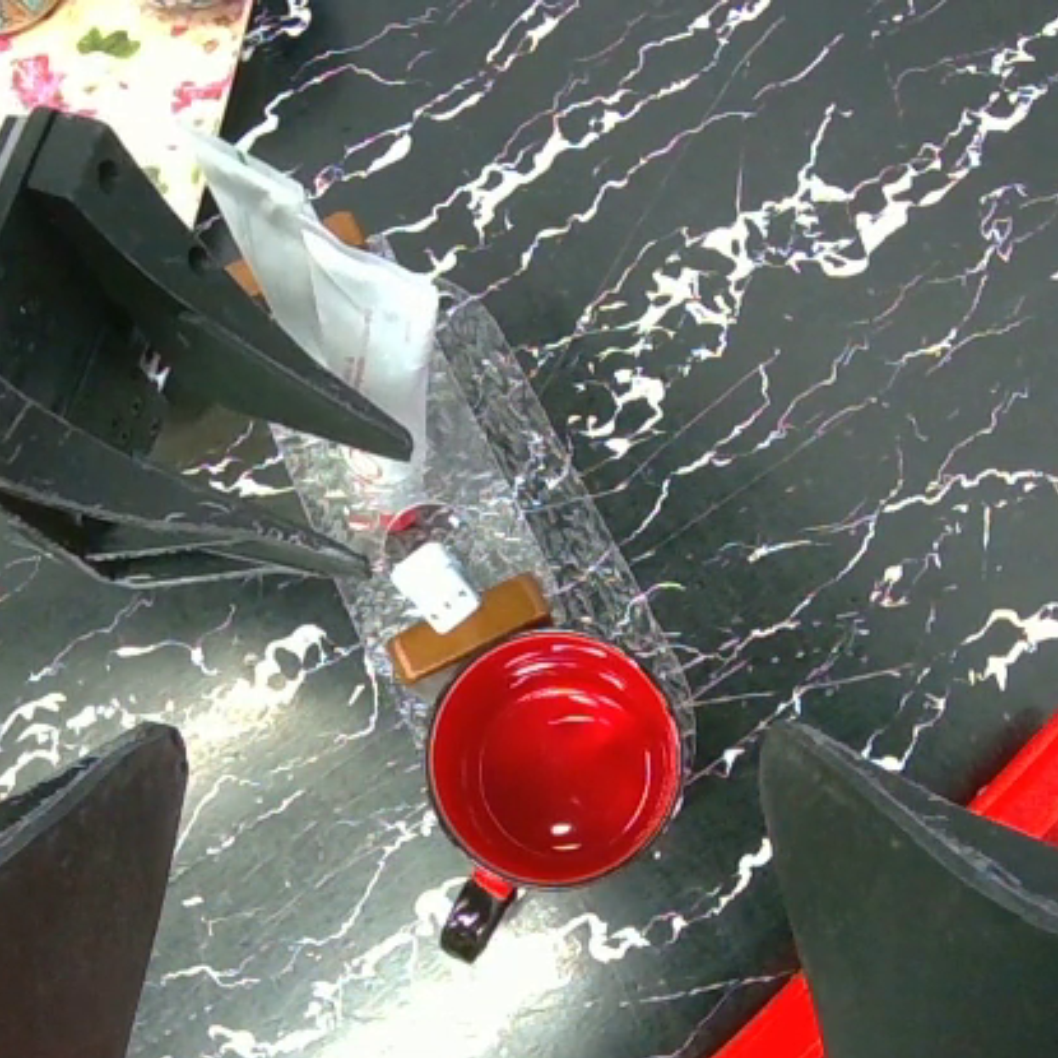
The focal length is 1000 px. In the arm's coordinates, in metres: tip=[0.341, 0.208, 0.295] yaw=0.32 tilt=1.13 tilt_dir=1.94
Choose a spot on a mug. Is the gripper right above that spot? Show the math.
Mug: at (554, 760)
Where the gripper would land: (556, 835)
Error right in the image ~ 0.001 m
Error up in the image ~ 0.027 m
Image right, in the arm's axes = (cos(yaw), sin(yaw)) = (cos(0.32), sin(0.32)) = (0.949, 0.315)
Image up, in the arm's axes = (-sin(yaw), cos(yaw)) = (-0.315, 0.949)
Move = error right * image right + error up * image up = 0.001 * (0.949, 0.315) + 0.027 * (-0.315, 0.949) = (-0.008, 0.026) m
Target = tip + move = (0.341, 0.208) + (-0.008, 0.026) = (0.333, 0.234) m
Length of the move = sqrt((-0.008)**2 + 0.026**2) = 0.027 m
Lined up (within 0.02 m)? 0.027 >= 0.02, so no
